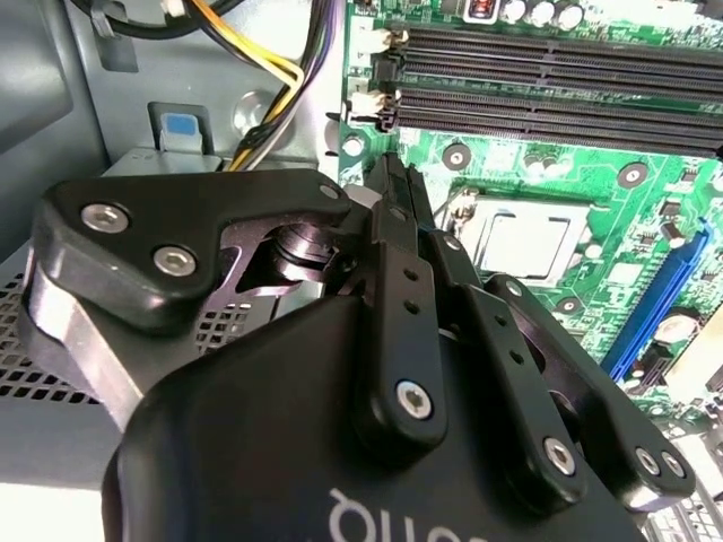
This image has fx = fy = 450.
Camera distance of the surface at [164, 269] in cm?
7.2
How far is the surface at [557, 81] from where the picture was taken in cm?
16.1
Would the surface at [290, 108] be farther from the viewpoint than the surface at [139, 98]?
no
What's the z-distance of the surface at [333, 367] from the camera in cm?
7.7
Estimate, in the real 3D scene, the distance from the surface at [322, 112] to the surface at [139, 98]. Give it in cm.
7.8
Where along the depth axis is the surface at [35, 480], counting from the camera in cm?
8.5
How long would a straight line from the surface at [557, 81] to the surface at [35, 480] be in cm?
18.8
